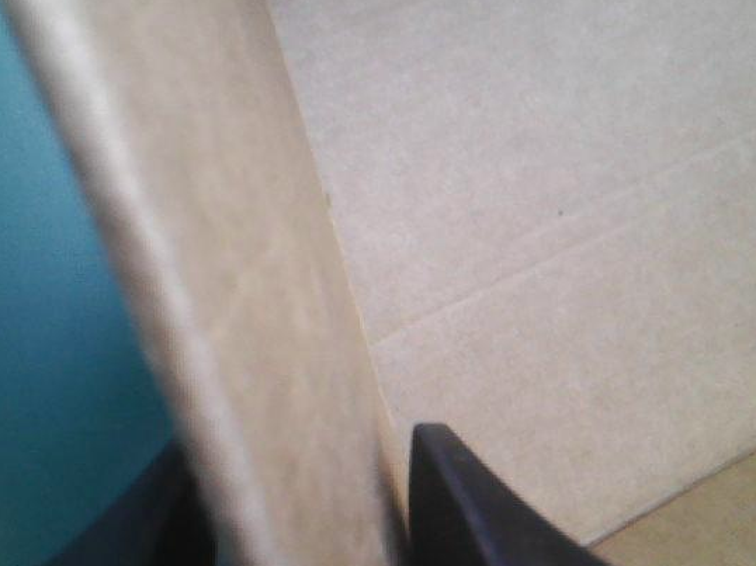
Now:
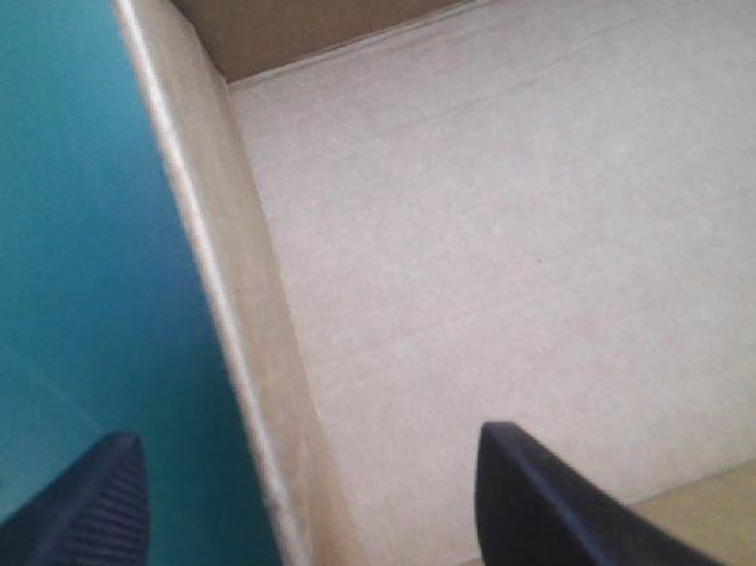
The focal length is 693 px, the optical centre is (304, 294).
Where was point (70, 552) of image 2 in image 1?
on the gripper
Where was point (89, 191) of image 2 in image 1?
out of view
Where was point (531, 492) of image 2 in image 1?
on the gripper
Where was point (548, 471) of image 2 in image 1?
on the gripper
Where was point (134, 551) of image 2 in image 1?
on the gripper
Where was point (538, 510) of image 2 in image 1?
on the gripper
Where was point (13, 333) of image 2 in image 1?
out of view
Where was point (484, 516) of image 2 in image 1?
on the gripper
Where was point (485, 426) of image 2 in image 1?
on the gripper
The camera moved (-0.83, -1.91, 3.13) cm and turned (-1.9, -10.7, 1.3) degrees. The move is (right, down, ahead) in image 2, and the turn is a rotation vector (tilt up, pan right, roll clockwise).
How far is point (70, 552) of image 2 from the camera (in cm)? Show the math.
In image 1: it moves with the camera, so can't triangulate
Estimated depth ≈ 8.7 cm
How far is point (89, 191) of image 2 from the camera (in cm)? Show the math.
In image 1: out of view, so can't triangulate
Estimated depth ≈ 22.9 cm
